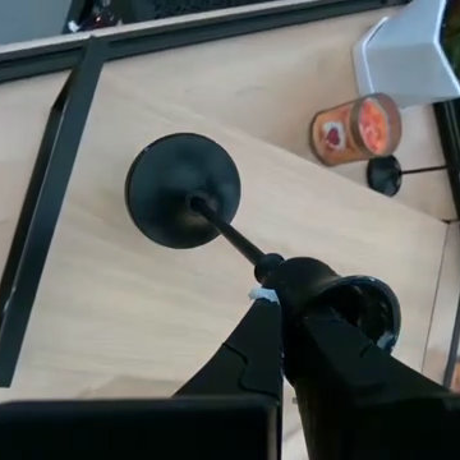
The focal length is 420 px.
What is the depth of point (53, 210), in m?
0.23
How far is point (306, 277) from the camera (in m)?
0.10
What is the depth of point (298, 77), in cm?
53.3
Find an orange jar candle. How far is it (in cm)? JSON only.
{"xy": [354, 128], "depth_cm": 48.0}
